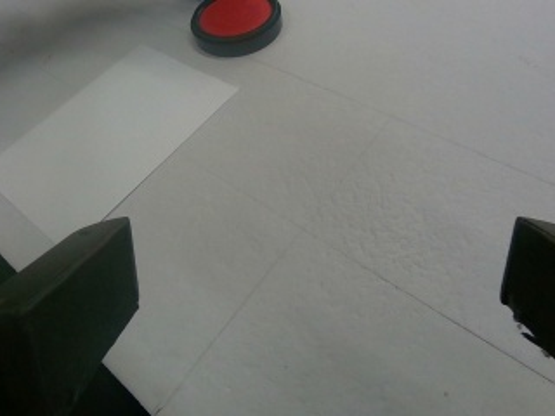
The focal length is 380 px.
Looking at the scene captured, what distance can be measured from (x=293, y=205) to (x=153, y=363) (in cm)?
10.2

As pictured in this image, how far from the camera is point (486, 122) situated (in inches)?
8.41

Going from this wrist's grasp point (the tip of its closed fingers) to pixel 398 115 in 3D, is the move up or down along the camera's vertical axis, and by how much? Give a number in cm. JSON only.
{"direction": "up", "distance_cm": 6.2}

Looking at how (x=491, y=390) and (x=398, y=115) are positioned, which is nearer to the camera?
(x=491, y=390)

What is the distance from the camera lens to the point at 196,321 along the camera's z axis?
178mm

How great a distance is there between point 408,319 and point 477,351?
29 mm

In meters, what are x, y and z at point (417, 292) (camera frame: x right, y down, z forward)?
(0.064, 0.038, 0.170)

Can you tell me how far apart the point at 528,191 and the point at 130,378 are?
0.212m

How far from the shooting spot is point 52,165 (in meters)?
0.242

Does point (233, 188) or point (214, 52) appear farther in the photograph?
point (214, 52)

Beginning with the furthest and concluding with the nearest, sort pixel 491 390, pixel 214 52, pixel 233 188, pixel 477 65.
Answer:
pixel 214 52
pixel 477 65
pixel 233 188
pixel 491 390

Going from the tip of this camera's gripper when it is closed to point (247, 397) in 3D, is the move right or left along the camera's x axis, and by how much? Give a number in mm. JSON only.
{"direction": "left", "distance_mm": 23}

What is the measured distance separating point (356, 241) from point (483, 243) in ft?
0.196

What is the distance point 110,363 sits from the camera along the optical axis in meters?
0.174

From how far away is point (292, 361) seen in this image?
0.534ft

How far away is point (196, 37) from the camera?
27.7 centimetres

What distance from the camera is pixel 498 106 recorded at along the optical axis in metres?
0.218

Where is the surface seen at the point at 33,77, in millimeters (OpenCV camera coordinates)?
(-189, -102, 293)

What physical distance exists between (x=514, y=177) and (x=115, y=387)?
0.717 feet

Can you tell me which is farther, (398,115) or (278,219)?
(398,115)

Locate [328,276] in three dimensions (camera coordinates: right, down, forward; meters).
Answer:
(0.024, 0.033, 0.180)

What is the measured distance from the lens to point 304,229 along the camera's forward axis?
0.195 metres

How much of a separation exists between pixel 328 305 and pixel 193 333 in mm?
64

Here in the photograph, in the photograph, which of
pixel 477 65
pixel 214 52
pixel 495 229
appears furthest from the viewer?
pixel 214 52

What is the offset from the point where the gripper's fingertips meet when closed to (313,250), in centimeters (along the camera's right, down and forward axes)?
(0.7, 1.5, 7.6)

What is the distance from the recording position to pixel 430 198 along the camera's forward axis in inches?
7.63

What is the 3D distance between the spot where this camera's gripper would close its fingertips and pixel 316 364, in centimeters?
7.8
